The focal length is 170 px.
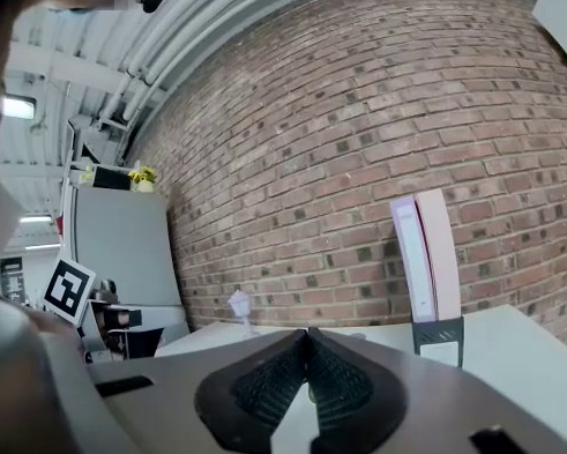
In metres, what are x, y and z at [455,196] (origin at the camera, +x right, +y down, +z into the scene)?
(0.477, -0.099, 0.351)

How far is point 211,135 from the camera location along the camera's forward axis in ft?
2.88

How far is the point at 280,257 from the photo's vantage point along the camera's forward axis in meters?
0.64

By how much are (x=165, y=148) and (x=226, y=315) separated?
1.26 meters

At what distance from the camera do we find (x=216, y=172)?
83.6 centimetres

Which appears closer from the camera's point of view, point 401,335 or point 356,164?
point 401,335

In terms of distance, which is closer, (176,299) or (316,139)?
(316,139)

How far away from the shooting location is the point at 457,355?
0.15 meters

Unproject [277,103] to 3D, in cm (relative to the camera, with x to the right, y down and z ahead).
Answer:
(-3.8, -51.8, 66.7)

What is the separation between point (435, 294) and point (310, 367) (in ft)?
0.79

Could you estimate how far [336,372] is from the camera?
0.209ft

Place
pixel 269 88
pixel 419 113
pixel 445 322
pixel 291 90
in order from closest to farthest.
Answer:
pixel 445 322 < pixel 419 113 < pixel 291 90 < pixel 269 88

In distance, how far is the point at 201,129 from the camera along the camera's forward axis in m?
0.94

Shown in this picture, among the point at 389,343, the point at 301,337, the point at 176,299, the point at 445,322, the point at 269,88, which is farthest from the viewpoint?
the point at 176,299

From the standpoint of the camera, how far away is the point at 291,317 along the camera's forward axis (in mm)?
611

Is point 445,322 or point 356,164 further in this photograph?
point 356,164

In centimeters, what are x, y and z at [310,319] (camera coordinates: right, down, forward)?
(8.9, 33.3, 57.2)

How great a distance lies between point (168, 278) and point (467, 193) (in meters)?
1.34

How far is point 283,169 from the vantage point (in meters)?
0.64

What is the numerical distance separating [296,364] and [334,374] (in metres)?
0.03

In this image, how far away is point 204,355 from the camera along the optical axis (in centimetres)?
6.5

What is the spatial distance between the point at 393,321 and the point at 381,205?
0.37m

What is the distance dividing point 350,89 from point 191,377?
76.7cm
